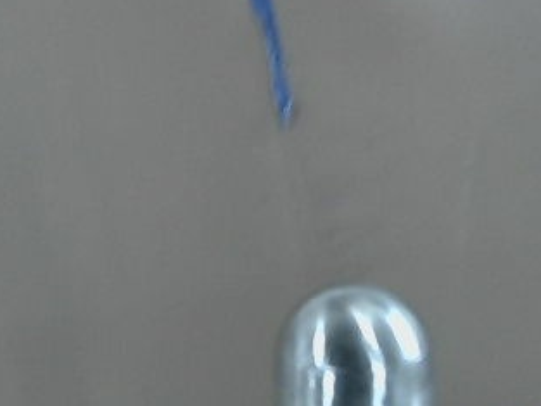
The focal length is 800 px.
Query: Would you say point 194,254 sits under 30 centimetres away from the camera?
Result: no
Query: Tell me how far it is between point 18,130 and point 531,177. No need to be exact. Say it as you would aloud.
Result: twenty-five centimetres
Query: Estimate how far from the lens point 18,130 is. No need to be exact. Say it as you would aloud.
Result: forty centimetres
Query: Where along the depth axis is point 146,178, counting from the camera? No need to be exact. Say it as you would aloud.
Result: thirty-nine centimetres
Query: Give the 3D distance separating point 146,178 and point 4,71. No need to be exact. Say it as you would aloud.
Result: ten centimetres
